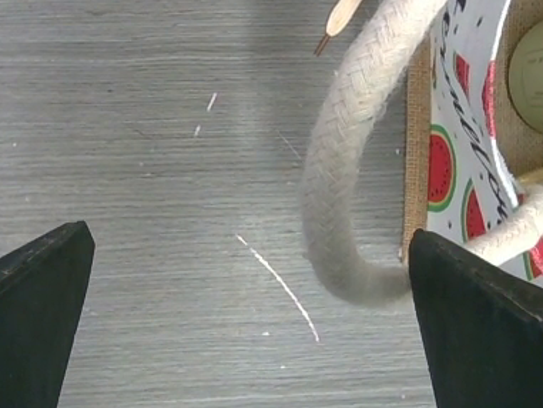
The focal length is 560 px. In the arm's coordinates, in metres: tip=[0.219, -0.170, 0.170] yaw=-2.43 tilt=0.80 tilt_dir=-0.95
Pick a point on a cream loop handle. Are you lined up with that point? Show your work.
Cream loop handle: pixel (533, 217)
Spot straight below the gripper: (223, 182)
Gap right in the picture ≈ 0.084 m
Gap up in the picture ≈ 0.005 m (measured in the arm's xy plane; from this camera angle, the point appears below the landing spot)
Picture right, in the arm's axes = (cos(yaw), sin(yaw)) = (cos(-2.43), sin(-2.43)) = (-0.757, -0.653)
Picture up, in the arm's axes = (-sin(yaw), cos(yaw)) = (0.653, -0.757)
Move = gap right · picture right + gap up · picture up = 0.084 · (-0.757, -0.653) + 0.005 · (0.653, -0.757) = (-0.060, -0.059) m
New position = tip + move = (0.219, -0.170) + (-0.060, -0.059) = (0.159, -0.229) m
Length of the move = √((-0.060)² + (-0.059)²) = 0.084 m
Lined up (within 0.02 m)? 0.084 ≥ 0.02, so no
